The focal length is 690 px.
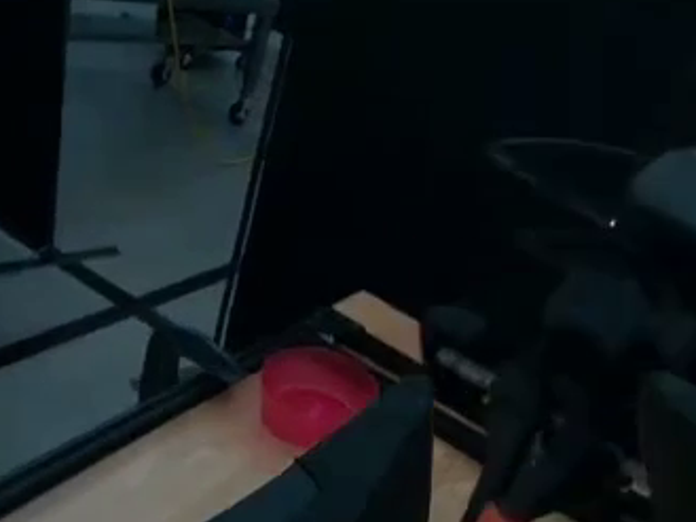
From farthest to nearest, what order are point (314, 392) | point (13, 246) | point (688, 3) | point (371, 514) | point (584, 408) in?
point (13, 246), point (688, 3), point (314, 392), point (584, 408), point (371, 514)

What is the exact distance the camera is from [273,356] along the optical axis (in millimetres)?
706

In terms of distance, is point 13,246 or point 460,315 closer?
point 460,315

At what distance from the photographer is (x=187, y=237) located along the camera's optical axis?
251.4cm

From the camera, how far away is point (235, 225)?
2679 millimetres

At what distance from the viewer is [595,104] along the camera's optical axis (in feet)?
3.736

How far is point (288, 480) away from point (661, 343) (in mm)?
273

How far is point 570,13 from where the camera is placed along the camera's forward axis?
1122 millimetres

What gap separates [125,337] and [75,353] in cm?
14.2

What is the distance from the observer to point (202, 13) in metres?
3.525

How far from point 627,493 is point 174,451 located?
425 mm

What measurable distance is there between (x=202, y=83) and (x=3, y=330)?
2276 mm

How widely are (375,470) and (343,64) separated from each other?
4.423 feet

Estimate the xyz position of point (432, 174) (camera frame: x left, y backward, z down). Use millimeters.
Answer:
(-166, -1320, -167)

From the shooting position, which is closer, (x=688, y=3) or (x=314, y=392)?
(x=314, y=392)

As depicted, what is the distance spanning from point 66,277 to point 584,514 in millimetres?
1895

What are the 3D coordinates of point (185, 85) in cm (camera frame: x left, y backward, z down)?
(82.1, -380.3, -91.0)

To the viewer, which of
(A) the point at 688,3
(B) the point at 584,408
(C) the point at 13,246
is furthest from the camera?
(C) the point at 13,246

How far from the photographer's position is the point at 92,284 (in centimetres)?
219.0

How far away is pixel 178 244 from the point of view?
246.0 cm

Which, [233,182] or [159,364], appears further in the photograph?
[233,182]

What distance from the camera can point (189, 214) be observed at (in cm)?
265.4

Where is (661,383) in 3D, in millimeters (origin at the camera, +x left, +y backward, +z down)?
(-45, -93, 18)
